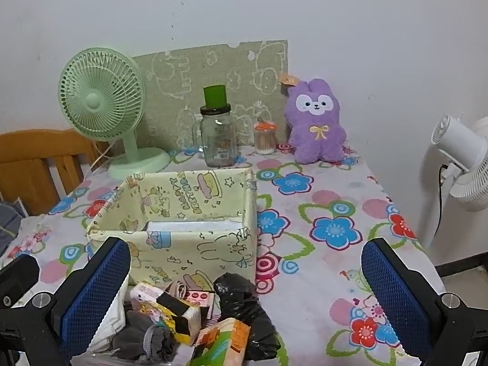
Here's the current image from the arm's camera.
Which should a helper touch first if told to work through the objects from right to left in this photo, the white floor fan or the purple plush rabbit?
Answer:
The white floor fan.
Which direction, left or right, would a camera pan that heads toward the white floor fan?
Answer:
Right.
